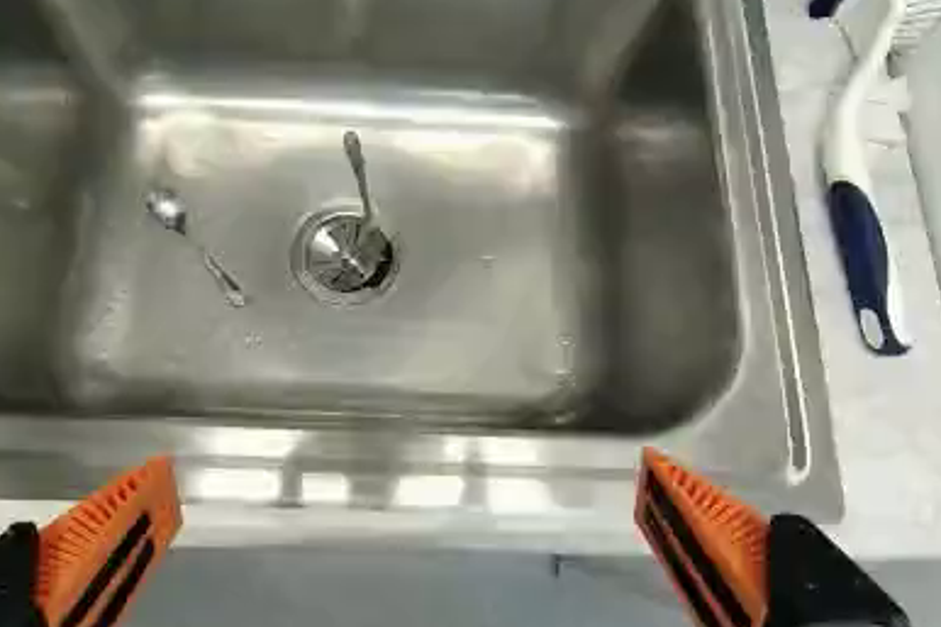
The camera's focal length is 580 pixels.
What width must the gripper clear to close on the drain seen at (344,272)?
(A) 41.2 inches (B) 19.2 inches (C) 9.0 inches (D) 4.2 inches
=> D
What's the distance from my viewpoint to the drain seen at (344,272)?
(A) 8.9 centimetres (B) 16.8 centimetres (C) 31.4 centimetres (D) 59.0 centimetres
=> D
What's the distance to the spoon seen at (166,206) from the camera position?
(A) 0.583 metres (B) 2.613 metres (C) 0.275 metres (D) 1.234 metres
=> A
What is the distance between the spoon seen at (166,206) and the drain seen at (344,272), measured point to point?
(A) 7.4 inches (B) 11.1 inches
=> A
